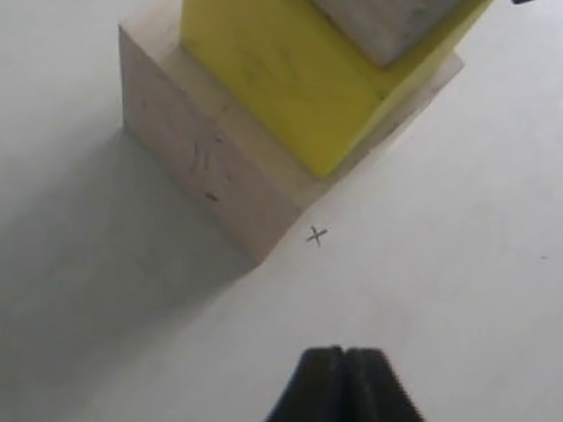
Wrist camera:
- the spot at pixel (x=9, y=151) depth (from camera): 27.9 cm
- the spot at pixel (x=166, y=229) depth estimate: 28.2 cm
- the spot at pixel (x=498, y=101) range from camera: 33.0 cm
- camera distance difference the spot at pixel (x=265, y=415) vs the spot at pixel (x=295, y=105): 7.8 cm
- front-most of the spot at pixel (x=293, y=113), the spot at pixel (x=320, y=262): The spot at pixel (x=293, y=113)
